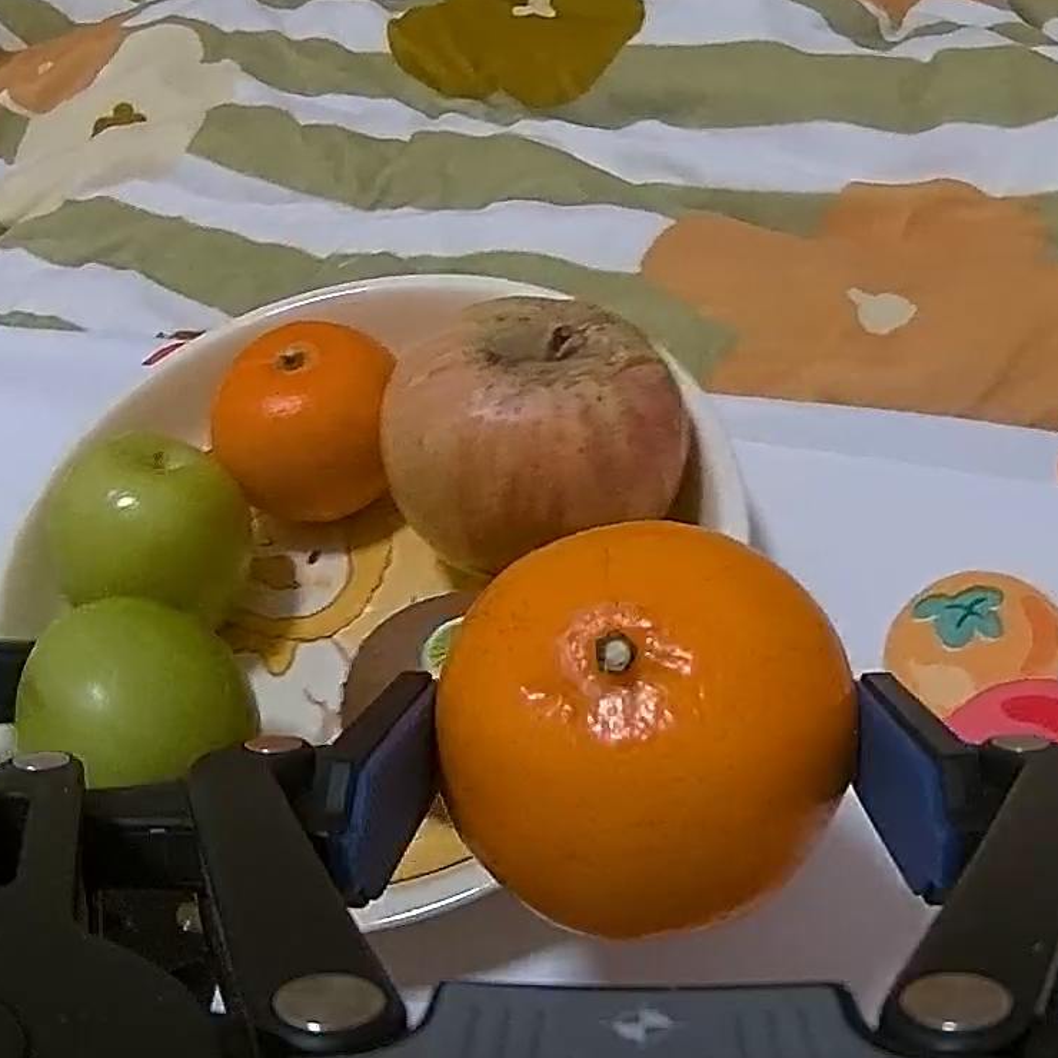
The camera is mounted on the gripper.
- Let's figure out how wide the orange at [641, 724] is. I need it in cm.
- Approximately 5.0 centimetres.
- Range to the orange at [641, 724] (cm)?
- Around 11.5 centimetres.
